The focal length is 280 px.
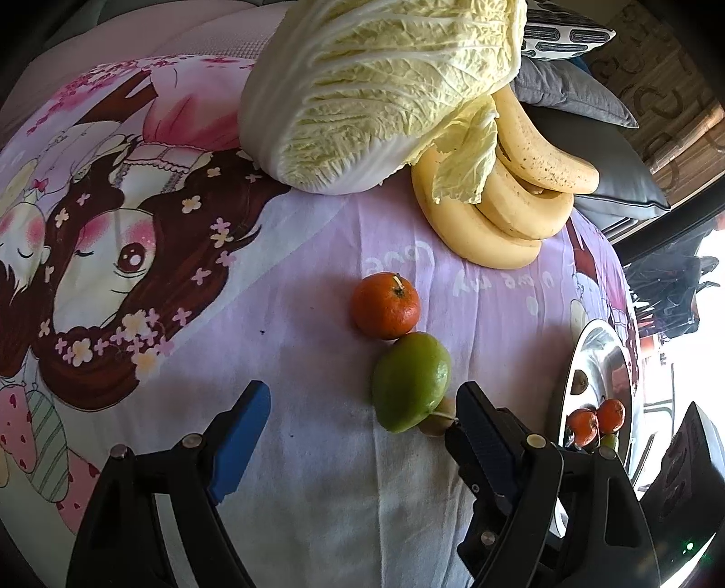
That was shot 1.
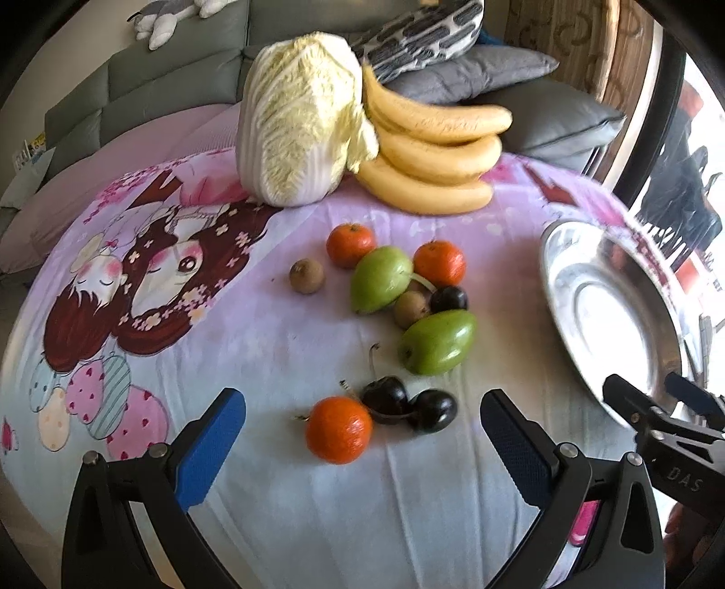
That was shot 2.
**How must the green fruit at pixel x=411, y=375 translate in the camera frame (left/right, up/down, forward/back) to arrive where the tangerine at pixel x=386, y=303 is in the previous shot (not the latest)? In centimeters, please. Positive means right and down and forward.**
[-1.2, -3.4, 0.9]

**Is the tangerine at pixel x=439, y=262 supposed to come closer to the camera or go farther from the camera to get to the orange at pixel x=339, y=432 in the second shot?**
closer

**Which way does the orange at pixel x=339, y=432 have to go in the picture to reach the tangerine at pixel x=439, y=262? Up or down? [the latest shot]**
up

